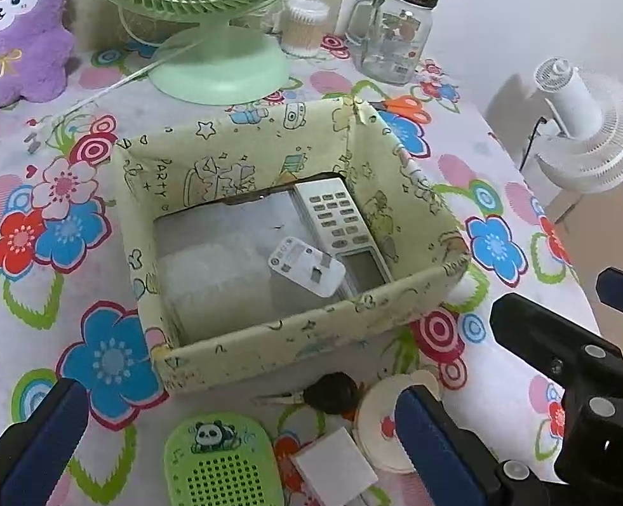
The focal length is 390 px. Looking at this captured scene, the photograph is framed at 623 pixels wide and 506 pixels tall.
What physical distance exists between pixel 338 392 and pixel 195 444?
106 millimetres

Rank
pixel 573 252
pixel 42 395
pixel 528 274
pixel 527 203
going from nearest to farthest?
1. pixel 42 395
2. pixel 528 274
3. pixel 527 203
4. pixel 573 252

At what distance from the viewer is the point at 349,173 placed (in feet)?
1.084

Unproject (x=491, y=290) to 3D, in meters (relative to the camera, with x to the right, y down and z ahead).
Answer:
(0.176, 0.033, 0.350)

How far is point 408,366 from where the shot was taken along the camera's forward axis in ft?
0.959

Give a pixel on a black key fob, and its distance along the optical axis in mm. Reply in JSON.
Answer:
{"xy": [334, 392], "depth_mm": 266}

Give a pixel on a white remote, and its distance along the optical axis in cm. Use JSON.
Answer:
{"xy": [340, 227], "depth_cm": 30.8}

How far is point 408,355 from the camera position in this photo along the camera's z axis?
0.297m

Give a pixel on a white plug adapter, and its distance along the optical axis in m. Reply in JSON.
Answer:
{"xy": [334, 469], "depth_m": 0.220}

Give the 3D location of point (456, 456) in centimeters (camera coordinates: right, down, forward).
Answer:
(3.6, 4.6, 7.8)

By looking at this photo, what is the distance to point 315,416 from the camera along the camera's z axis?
0.845ft

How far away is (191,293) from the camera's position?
25.5 cm

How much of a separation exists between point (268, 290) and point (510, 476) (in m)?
0.211

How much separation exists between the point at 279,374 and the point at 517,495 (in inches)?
8.62

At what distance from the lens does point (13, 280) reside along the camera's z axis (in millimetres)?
251

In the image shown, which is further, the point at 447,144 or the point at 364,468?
the point at 447,144

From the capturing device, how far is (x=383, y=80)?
1.594 ft

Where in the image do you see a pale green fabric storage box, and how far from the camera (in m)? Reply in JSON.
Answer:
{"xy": [299, 332], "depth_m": 0.191}

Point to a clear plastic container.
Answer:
(216, 287)

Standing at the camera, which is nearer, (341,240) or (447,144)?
(341,240)

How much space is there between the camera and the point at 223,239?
0.304 metres

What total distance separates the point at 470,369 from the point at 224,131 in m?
0.270
